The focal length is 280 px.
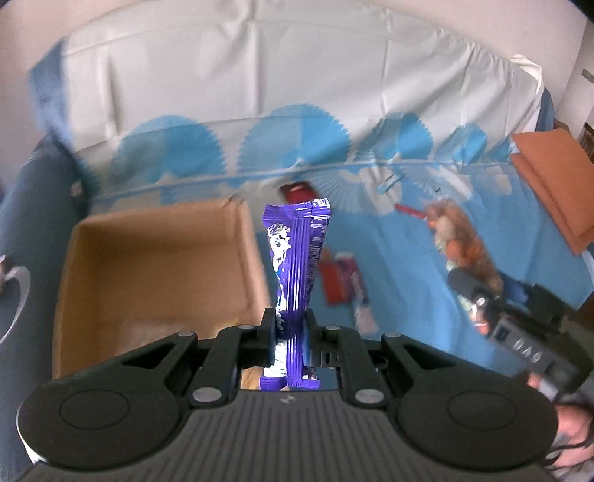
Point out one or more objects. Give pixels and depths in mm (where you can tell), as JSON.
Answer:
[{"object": "blue patterned cloth", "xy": [408, 281], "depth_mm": 507}, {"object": "purple snack bar", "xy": [295, 260], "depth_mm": 136}, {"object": "red-and-purple packet", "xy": [339, 278], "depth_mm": 494}, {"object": "cardboard box", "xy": [237, 237]}]

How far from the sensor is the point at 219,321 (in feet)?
1.31

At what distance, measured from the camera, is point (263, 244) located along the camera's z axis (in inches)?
20.75

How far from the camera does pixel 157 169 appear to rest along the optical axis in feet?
1.80

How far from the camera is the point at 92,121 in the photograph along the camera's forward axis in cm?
41.7

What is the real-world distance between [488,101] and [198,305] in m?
1.04

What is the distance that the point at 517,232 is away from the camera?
0.63 metres

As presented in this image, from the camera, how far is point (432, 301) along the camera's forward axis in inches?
18.97

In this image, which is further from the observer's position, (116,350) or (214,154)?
(214,154)

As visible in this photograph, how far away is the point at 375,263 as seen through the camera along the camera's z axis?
525 millimetres

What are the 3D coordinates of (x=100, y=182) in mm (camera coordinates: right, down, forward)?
(-430, -148, 507)

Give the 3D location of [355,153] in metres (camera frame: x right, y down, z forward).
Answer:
(0.167, -0.240, 0.659)

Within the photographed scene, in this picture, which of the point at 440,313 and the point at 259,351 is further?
the point at 440,313

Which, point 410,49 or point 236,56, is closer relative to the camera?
point 236,56

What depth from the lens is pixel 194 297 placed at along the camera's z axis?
1.370 feet

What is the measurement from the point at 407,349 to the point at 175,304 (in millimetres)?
394

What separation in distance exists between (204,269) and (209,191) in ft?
0.70

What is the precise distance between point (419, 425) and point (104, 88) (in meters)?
0.63
